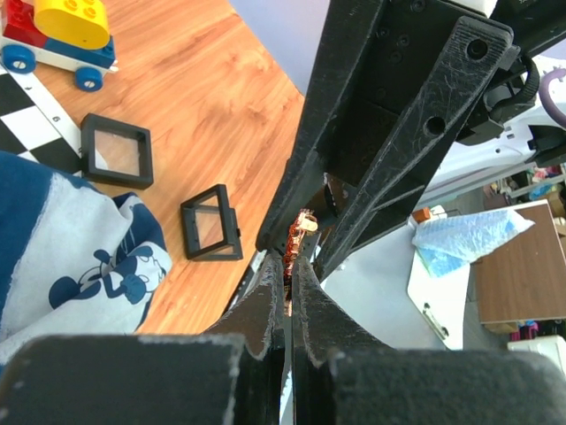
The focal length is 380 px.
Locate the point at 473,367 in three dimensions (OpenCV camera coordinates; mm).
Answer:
(17, 13, 32)

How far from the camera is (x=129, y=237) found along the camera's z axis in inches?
13.67

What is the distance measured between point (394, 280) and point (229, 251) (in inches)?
16.23

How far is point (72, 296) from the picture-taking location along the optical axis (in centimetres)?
28.6

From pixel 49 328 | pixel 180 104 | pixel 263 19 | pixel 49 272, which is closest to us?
pixel 49 328

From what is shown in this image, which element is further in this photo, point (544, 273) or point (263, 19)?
point (544, 273)

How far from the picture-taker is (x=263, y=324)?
0.080 m

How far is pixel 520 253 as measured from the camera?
11.186 ft

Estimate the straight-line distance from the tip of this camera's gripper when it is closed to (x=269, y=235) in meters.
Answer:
0.017

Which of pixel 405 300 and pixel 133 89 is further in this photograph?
pixel 405 300

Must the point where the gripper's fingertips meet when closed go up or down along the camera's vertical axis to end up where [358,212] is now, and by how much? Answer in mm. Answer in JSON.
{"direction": "up", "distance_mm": 19}

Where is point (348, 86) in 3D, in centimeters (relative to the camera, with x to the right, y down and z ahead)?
(2.9, -5.5, 16.7)

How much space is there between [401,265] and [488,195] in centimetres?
437.3

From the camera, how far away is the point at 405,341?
71.4 cm

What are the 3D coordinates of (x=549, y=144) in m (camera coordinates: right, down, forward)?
(0.314, -0.080, 0.438)

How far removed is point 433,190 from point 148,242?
0.688 meters

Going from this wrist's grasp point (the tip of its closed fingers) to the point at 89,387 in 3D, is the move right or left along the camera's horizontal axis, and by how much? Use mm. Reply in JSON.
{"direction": "left", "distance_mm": 18}

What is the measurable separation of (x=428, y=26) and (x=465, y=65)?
25 mm

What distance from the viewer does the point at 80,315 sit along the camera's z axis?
260 mm

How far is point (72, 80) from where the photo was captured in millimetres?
419

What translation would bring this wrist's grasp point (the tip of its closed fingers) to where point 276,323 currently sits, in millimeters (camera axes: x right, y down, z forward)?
(-4, 5, -67)

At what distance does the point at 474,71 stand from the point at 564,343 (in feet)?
13.170

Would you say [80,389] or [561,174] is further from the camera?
[561,174]

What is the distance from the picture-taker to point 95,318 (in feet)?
0.876

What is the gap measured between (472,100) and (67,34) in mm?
376

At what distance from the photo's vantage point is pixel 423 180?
7.23 inches

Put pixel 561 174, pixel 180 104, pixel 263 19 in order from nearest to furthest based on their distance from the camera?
pixel 180 104 < pixel 263 19 < pixel 561 174
